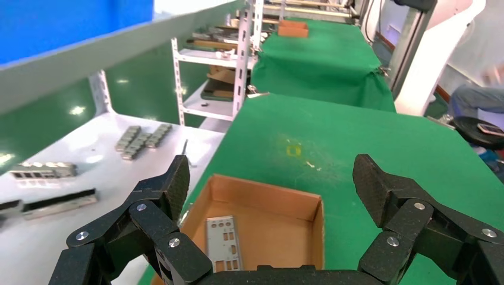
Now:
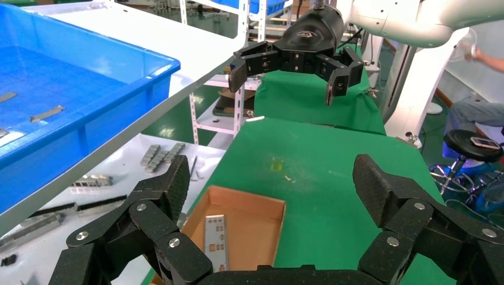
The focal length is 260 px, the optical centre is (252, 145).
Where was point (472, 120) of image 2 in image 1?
[475, 107]
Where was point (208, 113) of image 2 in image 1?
[195, 96]
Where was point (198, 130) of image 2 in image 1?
[185, 115]
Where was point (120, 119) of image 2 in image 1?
[43, 25]
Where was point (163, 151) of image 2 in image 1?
[144, 134]
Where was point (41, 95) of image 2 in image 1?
out of view
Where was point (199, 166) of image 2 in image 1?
[192, 151]
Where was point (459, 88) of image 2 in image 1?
[453, 77]
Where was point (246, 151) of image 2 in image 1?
[253, 131]
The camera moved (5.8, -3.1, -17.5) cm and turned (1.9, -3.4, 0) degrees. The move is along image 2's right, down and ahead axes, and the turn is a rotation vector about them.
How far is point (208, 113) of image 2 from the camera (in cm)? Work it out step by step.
Match in image 1: (195, 96)
Lens distortion: small
With the camera's turn undone = (195, 96) rotated by (-1.9, 3.4, 0) degrees = (211, 105)
Disparity in y = 105 - 113 = -8 px, too small to triangulate
Depth ≈ 196.7 cm
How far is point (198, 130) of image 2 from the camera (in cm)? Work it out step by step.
Match in image 1: (185, 115)
Lens distortion: small
With the camera's turn undone = (185, 115) rotated by (-1.9, 3.4, 0) degrees = (201, 124)
Disparity in y = 124 - 130 = -6 px, too small to triangulate
Depth ≈ 237.3 cm
